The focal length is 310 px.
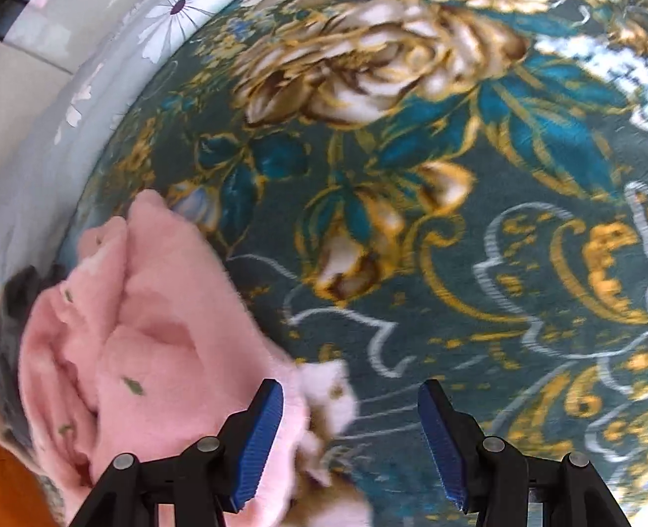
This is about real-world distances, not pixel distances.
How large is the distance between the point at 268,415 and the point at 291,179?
141 mm

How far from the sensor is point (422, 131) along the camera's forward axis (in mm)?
160

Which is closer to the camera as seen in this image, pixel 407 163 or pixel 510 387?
pixel 510 387

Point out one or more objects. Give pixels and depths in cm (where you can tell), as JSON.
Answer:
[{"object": "blanket", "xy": [490, 254], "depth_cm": 13.3}, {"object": "pink garment", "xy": [144, 353]}]

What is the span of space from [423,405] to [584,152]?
16.4cm

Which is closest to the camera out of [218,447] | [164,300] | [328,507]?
[218,447]

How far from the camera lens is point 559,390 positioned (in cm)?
10.5

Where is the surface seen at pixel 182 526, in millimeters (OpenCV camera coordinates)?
(-31, 52, 40)

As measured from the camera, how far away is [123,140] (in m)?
0.318

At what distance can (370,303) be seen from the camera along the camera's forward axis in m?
0.155

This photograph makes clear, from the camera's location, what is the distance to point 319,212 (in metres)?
0.176

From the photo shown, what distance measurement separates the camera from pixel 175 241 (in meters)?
0.191

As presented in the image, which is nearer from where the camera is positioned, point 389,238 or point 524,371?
point 524,371

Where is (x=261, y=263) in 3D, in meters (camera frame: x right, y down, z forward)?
(-0.038, 0.000, 0.185)

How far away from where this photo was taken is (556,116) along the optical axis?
128 mm

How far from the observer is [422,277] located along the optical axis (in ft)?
0.479

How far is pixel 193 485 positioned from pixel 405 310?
12.2 cm

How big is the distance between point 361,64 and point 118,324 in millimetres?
267
